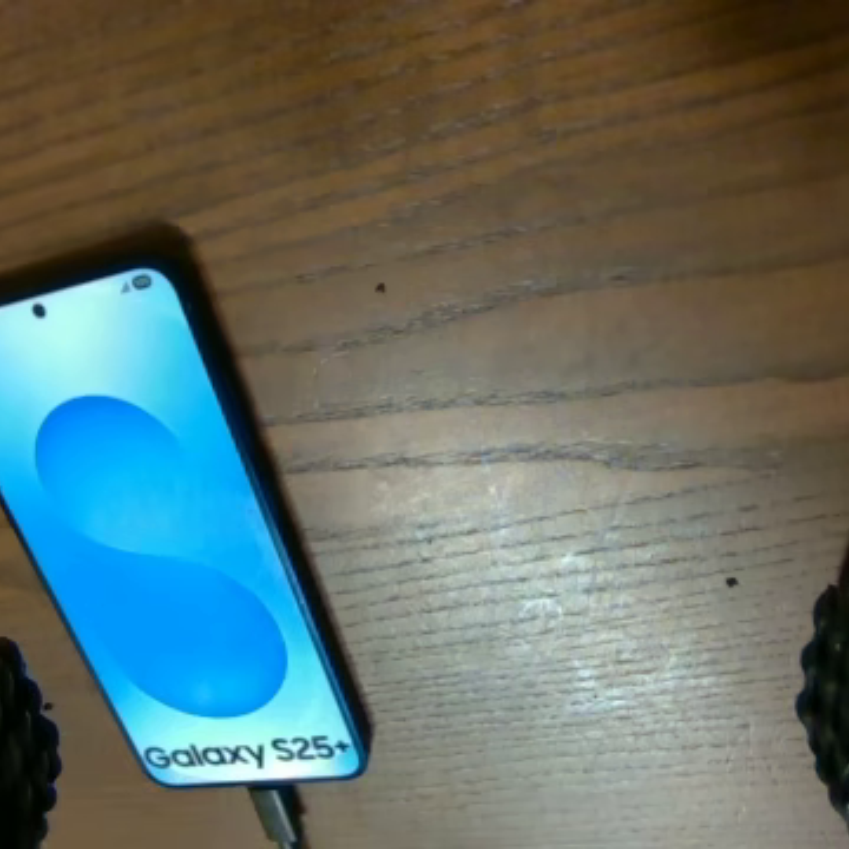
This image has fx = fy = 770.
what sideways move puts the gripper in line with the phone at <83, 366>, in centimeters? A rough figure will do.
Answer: For the phone at <83, 366>: 7 centimeters left.
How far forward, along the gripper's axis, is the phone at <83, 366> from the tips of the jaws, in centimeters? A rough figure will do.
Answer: The phone at <83, 366> is 10 centimeters ahead.
